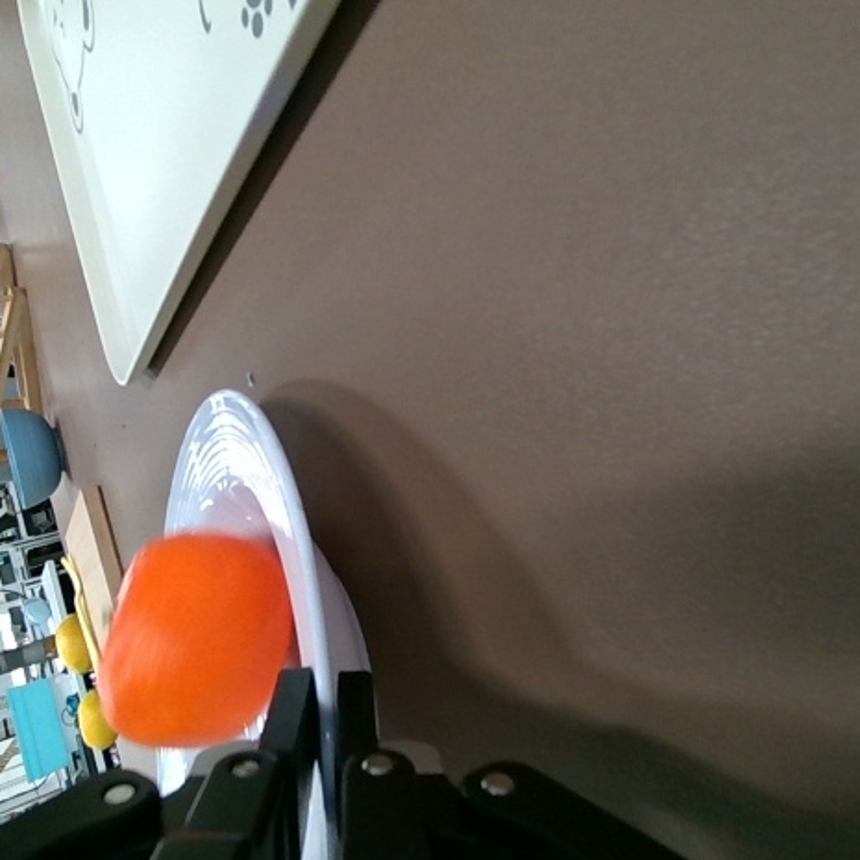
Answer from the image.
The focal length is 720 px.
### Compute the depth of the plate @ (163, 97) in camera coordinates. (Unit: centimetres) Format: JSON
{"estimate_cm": 27.6}

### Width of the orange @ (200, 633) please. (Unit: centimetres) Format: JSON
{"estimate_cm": 5.3}

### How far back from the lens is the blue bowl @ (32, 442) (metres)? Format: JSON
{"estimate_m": 0.882}

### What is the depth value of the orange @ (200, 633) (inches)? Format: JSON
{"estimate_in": 7.7}

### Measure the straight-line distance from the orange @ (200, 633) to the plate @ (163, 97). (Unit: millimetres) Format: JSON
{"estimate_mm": 206}

